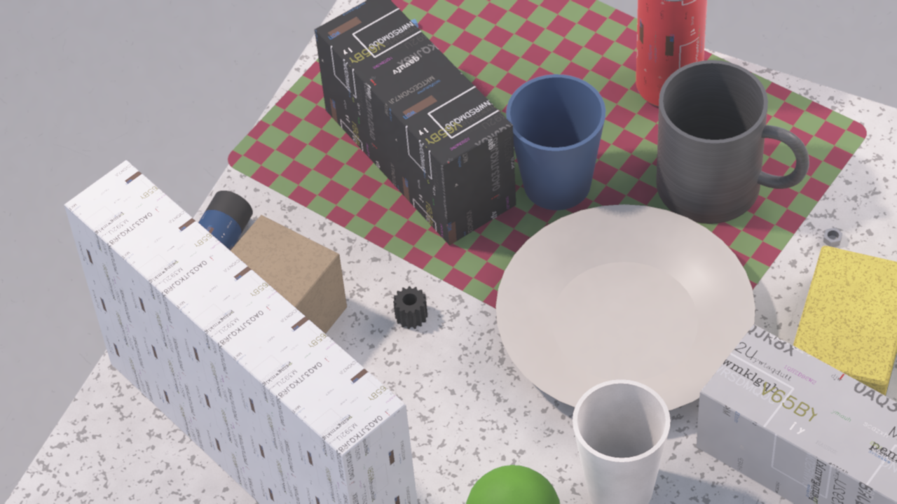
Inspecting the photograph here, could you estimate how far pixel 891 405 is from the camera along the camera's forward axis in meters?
1.632

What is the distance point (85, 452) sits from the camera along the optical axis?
1728 millimetres

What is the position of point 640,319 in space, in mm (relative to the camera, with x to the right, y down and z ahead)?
(143, 50, 1769)

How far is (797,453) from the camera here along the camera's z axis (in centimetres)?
162.3

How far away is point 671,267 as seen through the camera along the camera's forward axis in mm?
1793

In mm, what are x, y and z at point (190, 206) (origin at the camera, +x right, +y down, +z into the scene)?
(-331, -58, 3048)

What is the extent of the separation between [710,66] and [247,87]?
1449 millimetres

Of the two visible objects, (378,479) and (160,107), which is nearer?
(378,479)

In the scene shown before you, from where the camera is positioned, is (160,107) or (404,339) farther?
(160,107)

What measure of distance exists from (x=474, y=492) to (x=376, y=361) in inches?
6.77

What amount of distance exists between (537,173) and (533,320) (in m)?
0.115

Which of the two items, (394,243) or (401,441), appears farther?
(394,243)

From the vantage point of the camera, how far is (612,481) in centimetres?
162.5

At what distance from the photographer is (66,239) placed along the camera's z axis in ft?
9.931

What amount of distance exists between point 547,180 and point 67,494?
0.427m

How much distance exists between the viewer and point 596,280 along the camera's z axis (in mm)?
1792

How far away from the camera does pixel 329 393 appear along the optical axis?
4.966 feet
